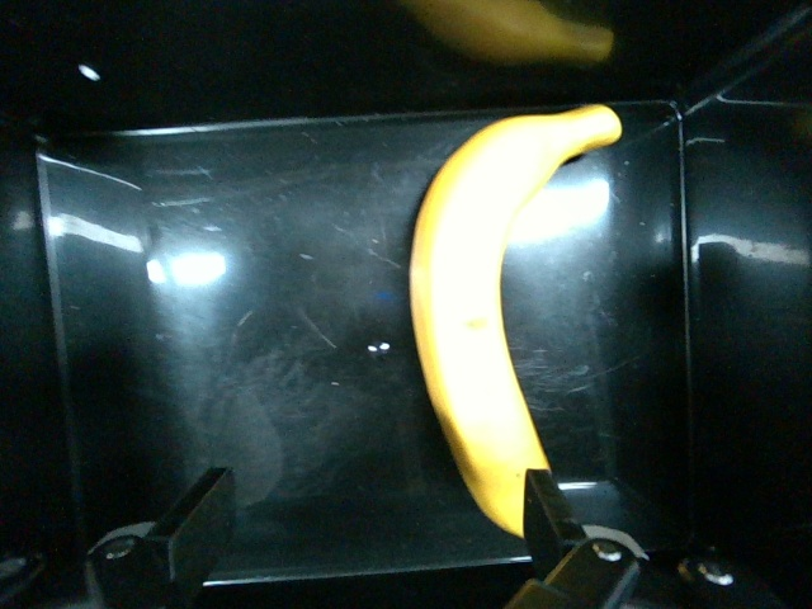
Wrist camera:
Measured from the fingertips, the banana located at (505, 164) is 13.3 cm away.
